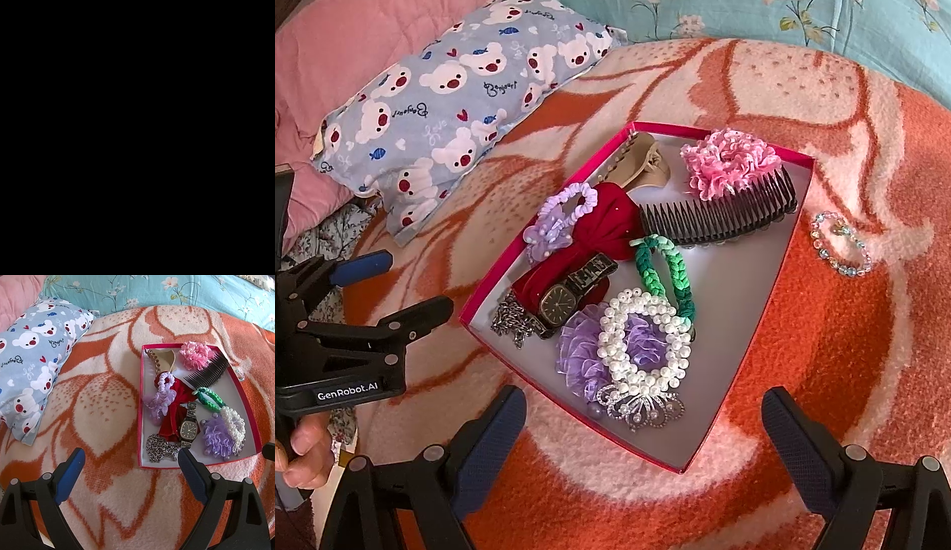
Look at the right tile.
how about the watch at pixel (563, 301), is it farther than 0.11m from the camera Yes
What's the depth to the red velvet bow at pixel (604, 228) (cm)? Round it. Around 26cm
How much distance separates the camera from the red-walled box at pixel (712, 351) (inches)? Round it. Around 8in
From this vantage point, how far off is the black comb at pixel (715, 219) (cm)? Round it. Around 24cm
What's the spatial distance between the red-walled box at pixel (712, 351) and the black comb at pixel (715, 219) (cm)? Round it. Around 11cm
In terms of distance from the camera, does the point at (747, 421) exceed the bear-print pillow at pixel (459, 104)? No
